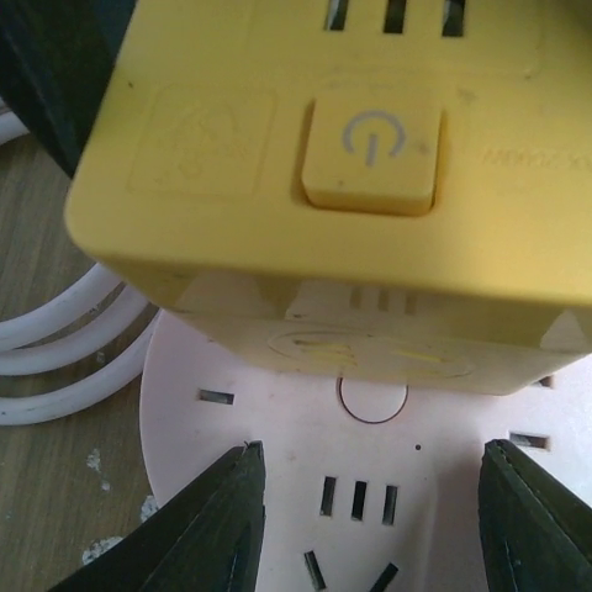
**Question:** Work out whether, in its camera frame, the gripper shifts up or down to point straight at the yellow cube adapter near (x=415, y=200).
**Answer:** Up.

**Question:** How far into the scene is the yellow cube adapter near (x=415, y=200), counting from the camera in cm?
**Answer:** About 4 centimetres.

